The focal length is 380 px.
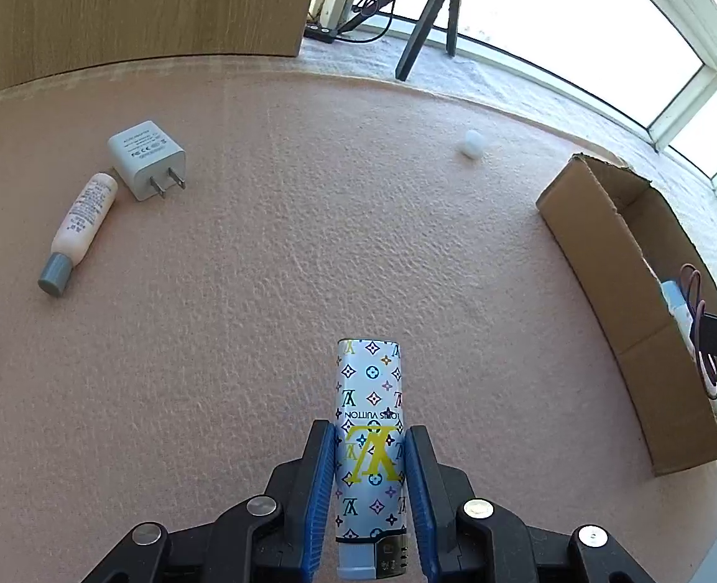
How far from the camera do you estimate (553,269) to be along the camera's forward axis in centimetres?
26.8

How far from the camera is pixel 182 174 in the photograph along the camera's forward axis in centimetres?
20.8

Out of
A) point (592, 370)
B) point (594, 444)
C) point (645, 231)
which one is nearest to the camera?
point (594, 444)

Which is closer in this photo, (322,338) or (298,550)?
(298,550)

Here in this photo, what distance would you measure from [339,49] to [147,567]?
0.476 metres

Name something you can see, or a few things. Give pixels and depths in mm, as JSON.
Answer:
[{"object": "patterned lighter", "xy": [369, 455], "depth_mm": 111}]

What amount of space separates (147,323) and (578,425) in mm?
247

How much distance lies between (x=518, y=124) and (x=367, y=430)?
0.429 m

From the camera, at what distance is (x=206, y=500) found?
12.7 cm

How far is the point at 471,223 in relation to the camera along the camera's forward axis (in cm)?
26.3

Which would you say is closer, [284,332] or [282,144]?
[284,332]

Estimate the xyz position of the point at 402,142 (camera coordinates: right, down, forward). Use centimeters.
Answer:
(3.5, -12.3, 29.6)

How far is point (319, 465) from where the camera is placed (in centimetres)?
9.3

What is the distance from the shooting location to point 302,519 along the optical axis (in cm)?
7.1

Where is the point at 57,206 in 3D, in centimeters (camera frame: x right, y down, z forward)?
(-18.3, -5.8, 17.6)

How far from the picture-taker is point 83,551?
0.096 metres

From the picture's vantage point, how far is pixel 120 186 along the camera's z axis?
7.73 inches

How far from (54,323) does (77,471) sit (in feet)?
0.238
